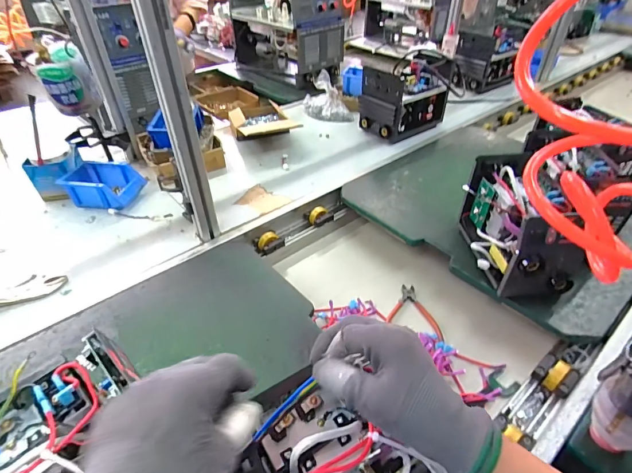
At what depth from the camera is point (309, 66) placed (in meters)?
1.44

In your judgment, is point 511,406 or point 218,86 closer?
point 511,406

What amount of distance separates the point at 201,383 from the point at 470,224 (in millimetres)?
650

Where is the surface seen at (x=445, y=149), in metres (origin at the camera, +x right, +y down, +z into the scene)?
(0.388, -0.261, 1.115)

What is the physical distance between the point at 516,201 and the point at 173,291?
0.62 meters

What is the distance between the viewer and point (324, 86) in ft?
4.28

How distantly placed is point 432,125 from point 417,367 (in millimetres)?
1101

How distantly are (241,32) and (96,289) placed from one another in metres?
1.40

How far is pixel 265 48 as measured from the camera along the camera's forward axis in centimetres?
159.2

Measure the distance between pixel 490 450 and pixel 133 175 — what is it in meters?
0.92

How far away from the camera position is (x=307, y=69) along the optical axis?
4.722ft

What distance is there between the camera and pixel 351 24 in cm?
225.8

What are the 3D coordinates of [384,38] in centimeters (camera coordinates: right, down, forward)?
(40.4, -116.7, 218.7)

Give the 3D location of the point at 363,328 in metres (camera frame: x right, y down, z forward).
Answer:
(0.038, 0.074, 0.298)

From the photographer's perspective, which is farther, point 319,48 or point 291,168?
point 319,48

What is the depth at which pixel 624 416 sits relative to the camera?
385mm

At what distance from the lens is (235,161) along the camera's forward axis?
1.23m

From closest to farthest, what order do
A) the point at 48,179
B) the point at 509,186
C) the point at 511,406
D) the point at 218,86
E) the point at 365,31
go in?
1. the point at 511,406
2. the point at 509,186
3. the point at 48,179
4. the point at 218,86
5. the point at 365,31

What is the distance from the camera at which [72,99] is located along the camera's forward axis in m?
0.47

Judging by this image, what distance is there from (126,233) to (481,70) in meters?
1.34

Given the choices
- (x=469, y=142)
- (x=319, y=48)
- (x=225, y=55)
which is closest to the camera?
(x=469, y=142)

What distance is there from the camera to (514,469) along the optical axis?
10.45 inches

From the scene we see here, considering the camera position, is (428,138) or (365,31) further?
(365,31)
